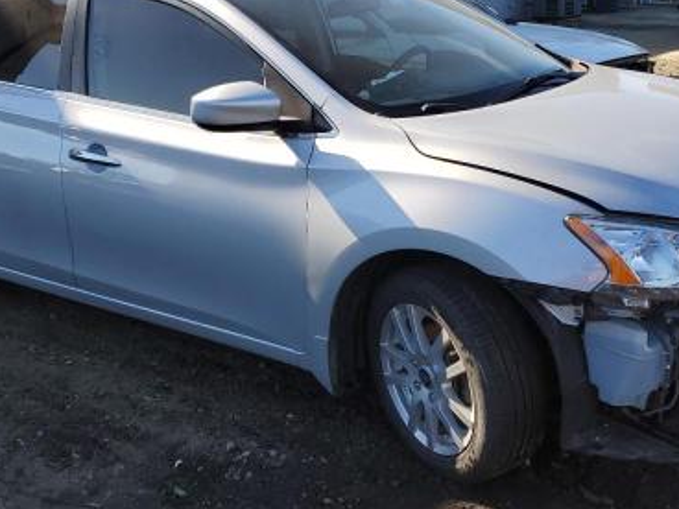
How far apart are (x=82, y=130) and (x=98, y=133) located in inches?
3.9

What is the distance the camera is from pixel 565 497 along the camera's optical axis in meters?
3.14

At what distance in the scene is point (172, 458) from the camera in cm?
347

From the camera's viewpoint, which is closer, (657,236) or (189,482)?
(657,236)

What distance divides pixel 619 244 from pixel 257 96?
122 centimetres

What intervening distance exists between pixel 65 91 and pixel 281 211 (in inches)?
49.4

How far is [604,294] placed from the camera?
2689 mm

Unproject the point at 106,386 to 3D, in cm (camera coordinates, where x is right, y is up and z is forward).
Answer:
(-95, -53, 403)

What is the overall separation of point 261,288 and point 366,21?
3.98ft

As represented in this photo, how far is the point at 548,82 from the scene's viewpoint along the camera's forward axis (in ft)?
12.6

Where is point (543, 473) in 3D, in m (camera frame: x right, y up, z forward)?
(0.67, -0.71, 3.25)

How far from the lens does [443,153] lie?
9.86 feet

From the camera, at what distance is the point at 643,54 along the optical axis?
7.34m

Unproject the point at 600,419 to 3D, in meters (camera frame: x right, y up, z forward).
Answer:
(0.75, -0.47, 2.84)

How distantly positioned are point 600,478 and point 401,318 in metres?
0.83

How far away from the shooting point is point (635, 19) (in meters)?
20.2

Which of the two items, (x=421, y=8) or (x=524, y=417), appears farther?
(x=421, y=8)

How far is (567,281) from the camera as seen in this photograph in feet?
8.89

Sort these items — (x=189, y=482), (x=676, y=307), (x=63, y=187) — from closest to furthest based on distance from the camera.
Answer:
(x=676, y=307) → (x=189, y=482) → (x=63, y=187)

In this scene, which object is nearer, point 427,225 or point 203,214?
point 427,225

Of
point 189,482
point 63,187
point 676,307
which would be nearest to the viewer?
point 676,307

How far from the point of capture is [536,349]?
2.89 m

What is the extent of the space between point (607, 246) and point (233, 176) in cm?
133
